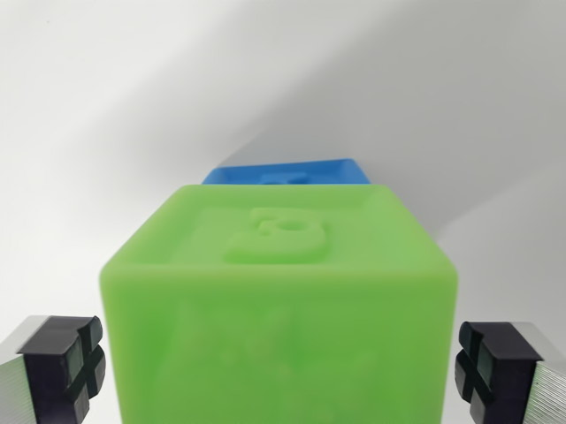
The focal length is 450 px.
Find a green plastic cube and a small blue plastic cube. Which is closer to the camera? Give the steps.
Green plastic cube: at (271, 304), depth: about 6.9 cm
Small blue plastic cube: at (340, 171), depth: about 15.7 cm
Compare the depths: 6.9 < 15.7
Closer to the camera: green plastic cube
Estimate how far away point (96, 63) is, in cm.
15.8
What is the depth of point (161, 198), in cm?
17.3
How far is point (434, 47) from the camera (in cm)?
15.6
